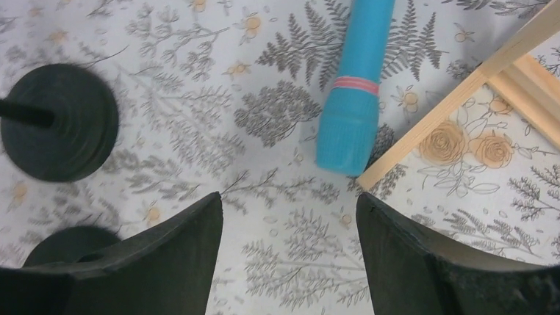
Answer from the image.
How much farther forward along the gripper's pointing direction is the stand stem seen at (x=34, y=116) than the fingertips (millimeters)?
About 114 mm.
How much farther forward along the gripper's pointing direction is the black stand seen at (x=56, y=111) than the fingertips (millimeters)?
About 129 mm.
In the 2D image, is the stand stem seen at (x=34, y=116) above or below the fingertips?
In the 2D image, the stand stem seen at (x=34, y=116) is above the fingertips.
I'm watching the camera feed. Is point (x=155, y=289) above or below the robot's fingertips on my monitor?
Point (x=155, y=289) appears below the robot's fingertips in the shot.
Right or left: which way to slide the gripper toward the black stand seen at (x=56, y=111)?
Left, no doubt.
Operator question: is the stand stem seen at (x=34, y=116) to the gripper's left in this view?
Yes.
